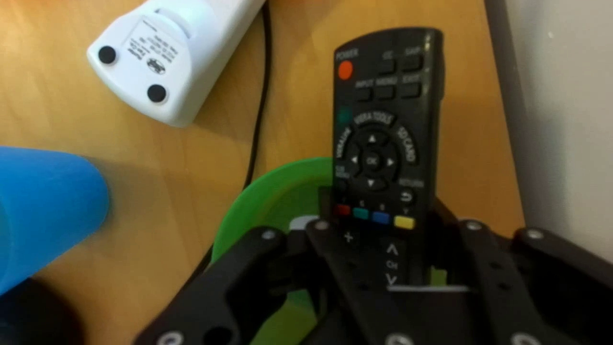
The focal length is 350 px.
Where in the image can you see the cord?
(263, 96)

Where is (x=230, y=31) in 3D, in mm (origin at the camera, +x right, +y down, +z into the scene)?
(-42, -76, 187)

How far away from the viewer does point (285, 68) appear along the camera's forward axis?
216 millimetres

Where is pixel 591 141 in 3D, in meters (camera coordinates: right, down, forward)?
(0.148, -0.017, 0.185)

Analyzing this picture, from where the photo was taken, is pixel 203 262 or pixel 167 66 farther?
pixel 203 262

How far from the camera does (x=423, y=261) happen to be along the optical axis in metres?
0.138

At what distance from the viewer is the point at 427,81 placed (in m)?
0.130

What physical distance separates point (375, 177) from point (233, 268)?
0.233 feet

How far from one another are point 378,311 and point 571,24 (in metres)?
0.191

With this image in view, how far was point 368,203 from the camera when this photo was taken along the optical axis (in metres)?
0.149

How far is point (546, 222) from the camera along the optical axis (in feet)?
0.754

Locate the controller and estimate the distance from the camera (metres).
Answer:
(185, 63), 0.179 metres

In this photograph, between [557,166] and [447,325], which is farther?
[557,166]

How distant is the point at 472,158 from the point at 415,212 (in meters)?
0.109

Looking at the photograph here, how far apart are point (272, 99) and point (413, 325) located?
171mm

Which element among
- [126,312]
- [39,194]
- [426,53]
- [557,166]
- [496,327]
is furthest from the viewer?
[126,312]

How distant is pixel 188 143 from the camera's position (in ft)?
0.730

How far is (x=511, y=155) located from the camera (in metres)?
0.224

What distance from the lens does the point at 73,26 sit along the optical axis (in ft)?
0.707
